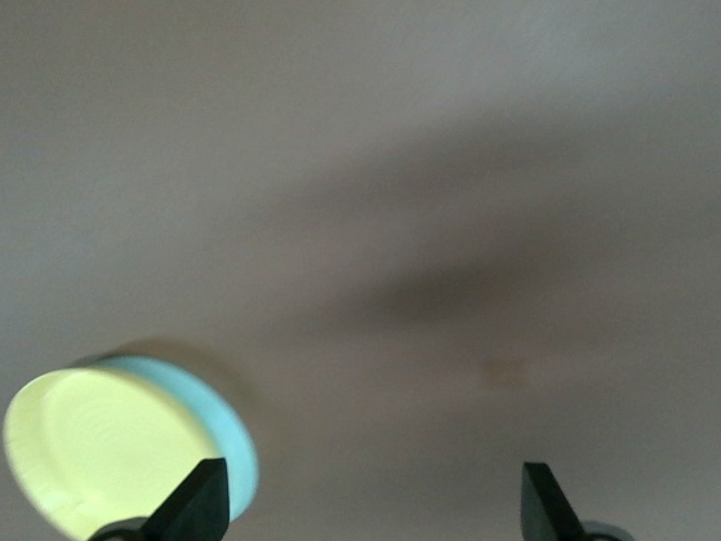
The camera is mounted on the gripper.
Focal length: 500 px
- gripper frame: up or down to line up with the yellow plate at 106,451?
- Down.
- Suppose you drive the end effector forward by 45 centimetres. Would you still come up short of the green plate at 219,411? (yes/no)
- No.
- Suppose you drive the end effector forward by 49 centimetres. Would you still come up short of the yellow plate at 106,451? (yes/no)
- No.
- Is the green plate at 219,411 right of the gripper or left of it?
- Left.
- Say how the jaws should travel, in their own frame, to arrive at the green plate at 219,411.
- Left: 13.7 centimetres, down: 6.1 centimetres, forward: 22.0 centimetres.
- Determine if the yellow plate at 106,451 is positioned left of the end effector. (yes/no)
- Yes.
